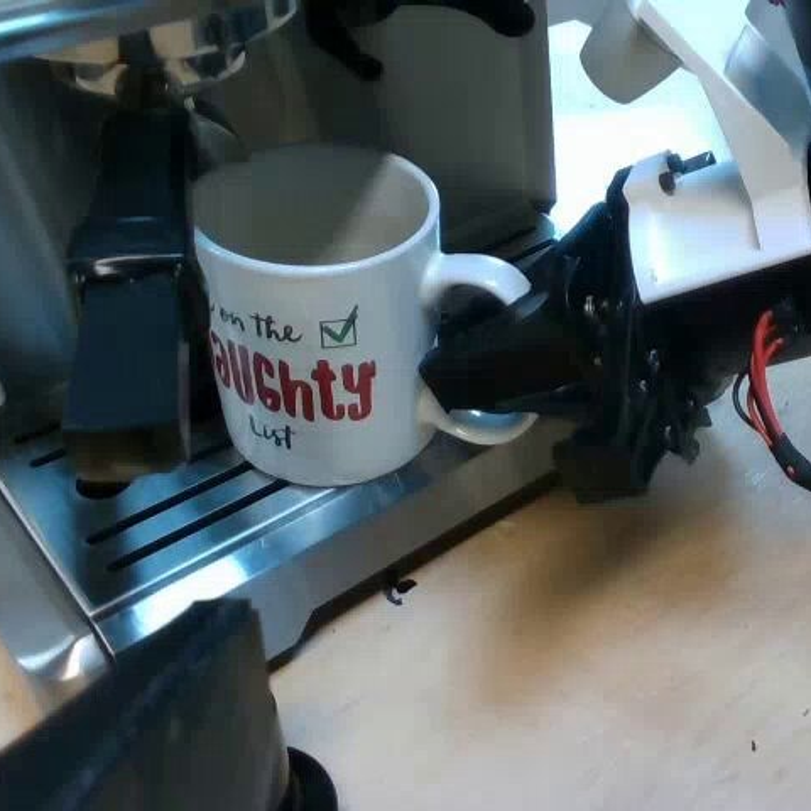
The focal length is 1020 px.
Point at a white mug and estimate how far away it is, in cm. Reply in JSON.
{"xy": [320, 321], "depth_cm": 31.4}
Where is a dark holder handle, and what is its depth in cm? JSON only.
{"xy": [124, 321], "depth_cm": 20.7}
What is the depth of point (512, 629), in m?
0.394
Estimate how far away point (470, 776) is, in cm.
34.8
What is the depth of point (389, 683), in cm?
37.3
